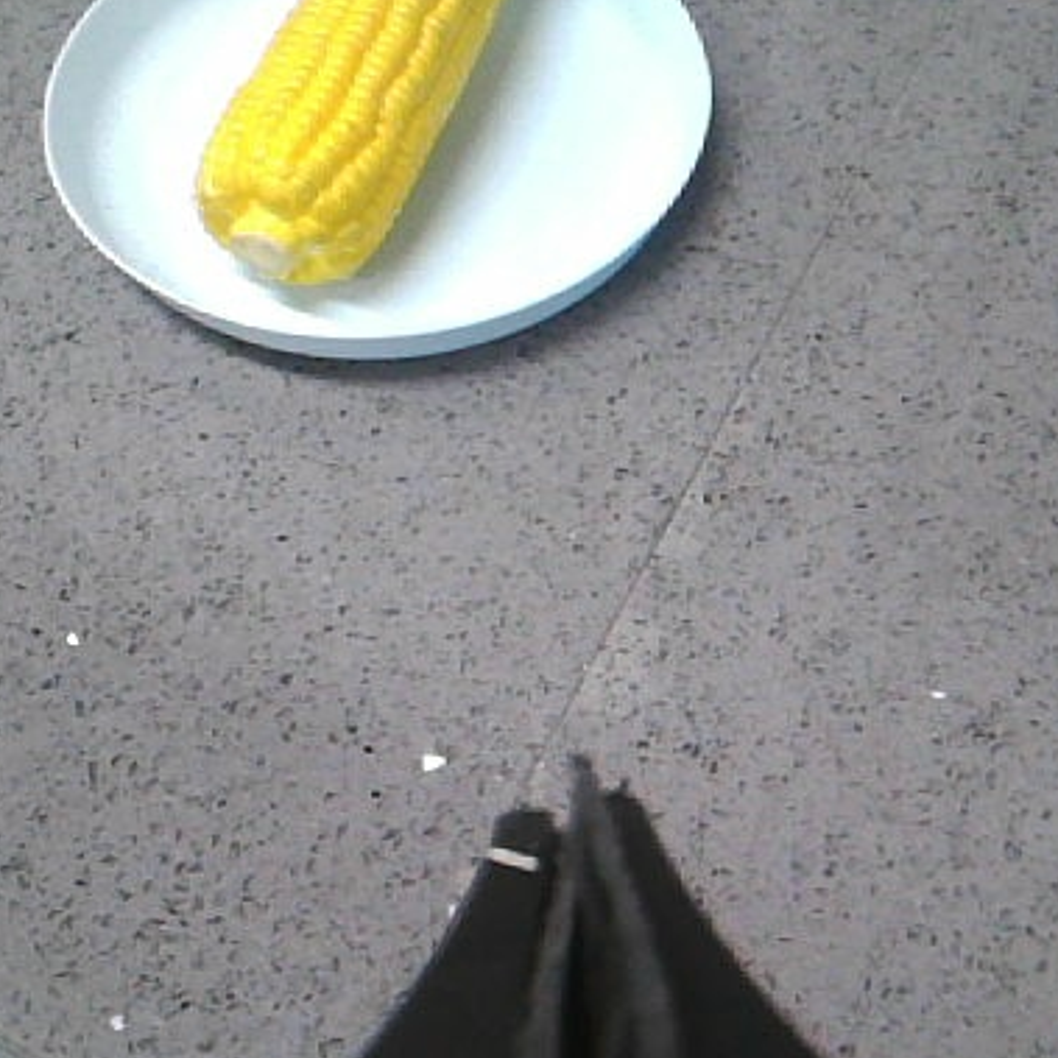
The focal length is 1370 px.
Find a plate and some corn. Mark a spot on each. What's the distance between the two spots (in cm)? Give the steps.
Plate: pixel (570, 146), depth ≈ 39.9 cm
Corn: pixel (316, 154), depth ≈ 33.6 cm
Difference in the image plane ≈ 6.6 cm
Depth difference = 39.9 - 33.6 = 6.3 cm
Total distance = sqrt(difference in the image plane^2 + depth difference^2) = sqrt(6.6^2 + 6.3^2) = 9.1 cm
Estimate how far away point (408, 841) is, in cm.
29.0
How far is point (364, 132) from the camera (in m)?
0.343
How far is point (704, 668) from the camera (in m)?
0.312
